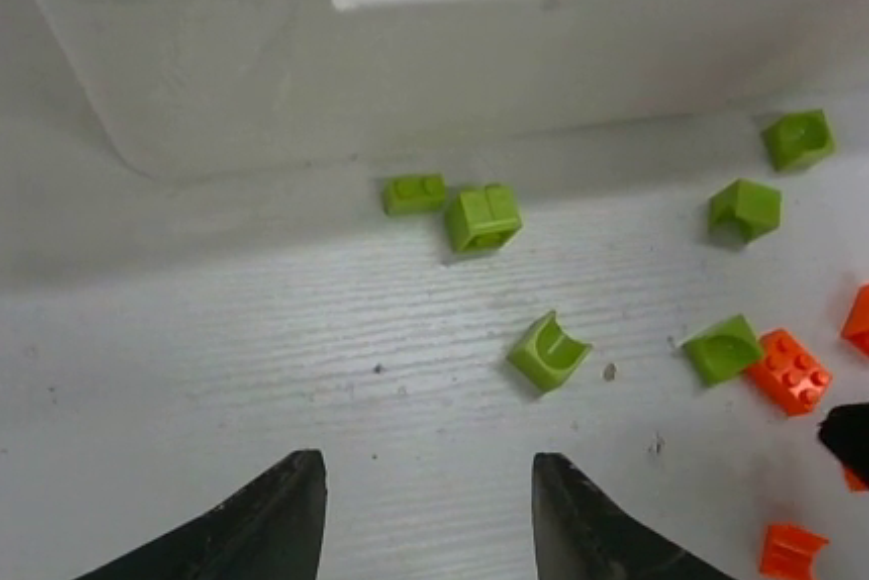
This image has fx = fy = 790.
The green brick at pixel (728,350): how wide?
That'd be about 0.020m.
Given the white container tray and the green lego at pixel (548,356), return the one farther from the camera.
The green lego.
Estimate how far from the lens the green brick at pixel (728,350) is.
That's 0.243m.
